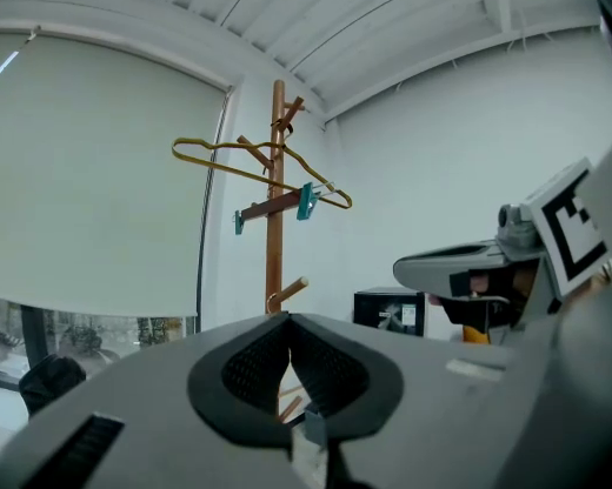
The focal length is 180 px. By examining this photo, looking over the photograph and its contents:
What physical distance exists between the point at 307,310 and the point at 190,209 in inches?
39.63

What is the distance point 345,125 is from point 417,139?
757 millimetres

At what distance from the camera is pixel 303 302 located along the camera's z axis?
120.1cm

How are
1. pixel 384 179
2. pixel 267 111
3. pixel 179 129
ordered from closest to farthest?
1. pixel 179 129
2. pixel 267 111
3. pixel 384 179

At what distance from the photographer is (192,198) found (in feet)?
2.843

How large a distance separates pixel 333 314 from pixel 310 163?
128.8 centimetres

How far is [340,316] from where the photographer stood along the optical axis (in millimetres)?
1498

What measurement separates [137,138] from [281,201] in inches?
40.26

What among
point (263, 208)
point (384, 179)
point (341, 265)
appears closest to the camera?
point (263, 208)

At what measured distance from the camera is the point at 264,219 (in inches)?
39.34

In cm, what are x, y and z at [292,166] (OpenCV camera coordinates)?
(-9.2, -58.1, 123.7)

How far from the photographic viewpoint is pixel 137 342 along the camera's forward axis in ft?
2.161

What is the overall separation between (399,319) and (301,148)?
1.375 m

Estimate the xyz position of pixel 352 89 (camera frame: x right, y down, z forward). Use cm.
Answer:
(48.7, -143.6, 131.5)

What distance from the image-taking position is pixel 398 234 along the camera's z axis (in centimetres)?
126.8

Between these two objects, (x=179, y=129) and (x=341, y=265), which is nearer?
(x=179, y=129)

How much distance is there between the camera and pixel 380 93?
134.2 cm

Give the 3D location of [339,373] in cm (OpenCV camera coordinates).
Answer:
(1.6, 5.6, 7.0)

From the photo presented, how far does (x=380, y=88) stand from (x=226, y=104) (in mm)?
1346

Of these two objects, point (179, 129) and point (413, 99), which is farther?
point (413, 99)

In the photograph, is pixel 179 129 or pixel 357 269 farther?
pixel 357 269

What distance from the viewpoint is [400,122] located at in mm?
1247

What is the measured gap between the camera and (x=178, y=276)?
0.785 m
